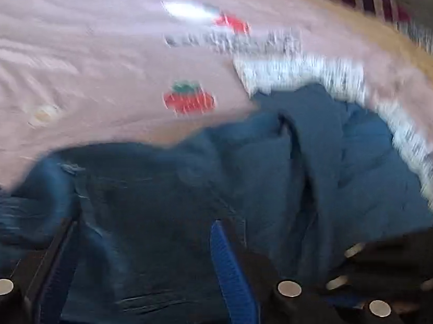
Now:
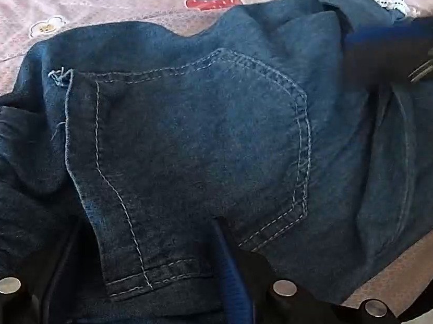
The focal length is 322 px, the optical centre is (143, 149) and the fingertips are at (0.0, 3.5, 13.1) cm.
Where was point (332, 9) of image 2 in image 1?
[287, 124]
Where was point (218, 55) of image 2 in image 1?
[188, 174]
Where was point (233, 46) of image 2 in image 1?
[199, 168]
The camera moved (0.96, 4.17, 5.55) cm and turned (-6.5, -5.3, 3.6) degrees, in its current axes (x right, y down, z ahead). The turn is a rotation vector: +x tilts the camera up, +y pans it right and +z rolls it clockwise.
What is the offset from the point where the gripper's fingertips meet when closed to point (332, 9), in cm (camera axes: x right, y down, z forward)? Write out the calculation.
Same point in image 1: (287, 124)
Lens distortion: too large to triangulate
Depth by eye ≈ 17.7 cm
Right of the camera ≈ 13.0 cm
Down from the camera ≈ -9.6 cm
From the fingertips = (right, down, depth) - fingertips = (13.0, -9.6, 17.7) - (0.0, 3.5, 13.1) = (13.0, -13.1, 4.6) cm
Between the fingers? no
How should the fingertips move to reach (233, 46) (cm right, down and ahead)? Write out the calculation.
Same point in image 1: (199, 168)
Lens distortion: too large to triangulate
Depth by eye ≈ 15.1 cm
Right of the camera ≈ 4.5 cm
Down from the camera ≈ -5.2 cm
From the fingertips = (right, down, depth) - fingertips = (4.5, -5.2, 15.1) - (0.0, 3.5, 13.1) = (4.5, -8.7, 2.0) cm
Between the fingers? no
